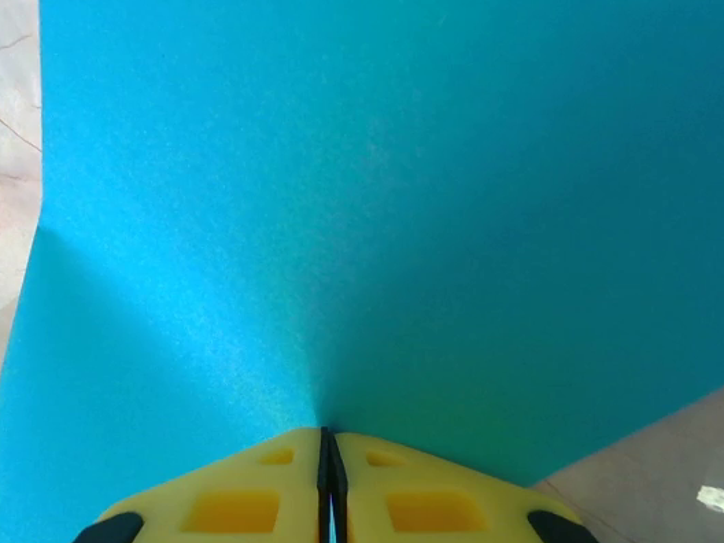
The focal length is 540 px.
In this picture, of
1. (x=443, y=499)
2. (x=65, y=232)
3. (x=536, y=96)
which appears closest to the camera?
(x=536, y=96)

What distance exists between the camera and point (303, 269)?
7.3cm

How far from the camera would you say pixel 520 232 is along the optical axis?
56 millimetres

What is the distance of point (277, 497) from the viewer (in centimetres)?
6.9

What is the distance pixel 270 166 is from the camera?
68mm

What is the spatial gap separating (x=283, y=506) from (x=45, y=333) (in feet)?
0.25

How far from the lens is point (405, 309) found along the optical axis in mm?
69

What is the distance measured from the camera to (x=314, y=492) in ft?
0.22

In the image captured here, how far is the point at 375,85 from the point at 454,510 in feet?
0.18

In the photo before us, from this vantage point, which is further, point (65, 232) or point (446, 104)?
point (65, 232)

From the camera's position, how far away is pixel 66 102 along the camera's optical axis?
0.08m

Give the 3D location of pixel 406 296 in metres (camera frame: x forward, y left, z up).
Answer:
(0.068, -0.005, -0.003)

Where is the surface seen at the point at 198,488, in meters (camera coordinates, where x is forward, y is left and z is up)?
(0.069, 0.021, -0.028)

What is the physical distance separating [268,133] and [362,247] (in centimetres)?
1.8

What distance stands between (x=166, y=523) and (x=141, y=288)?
46 millimetres

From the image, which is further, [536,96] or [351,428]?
[351,428]

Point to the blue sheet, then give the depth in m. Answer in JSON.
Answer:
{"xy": [373, 169], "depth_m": 0.060}

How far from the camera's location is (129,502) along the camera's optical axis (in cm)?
6.6
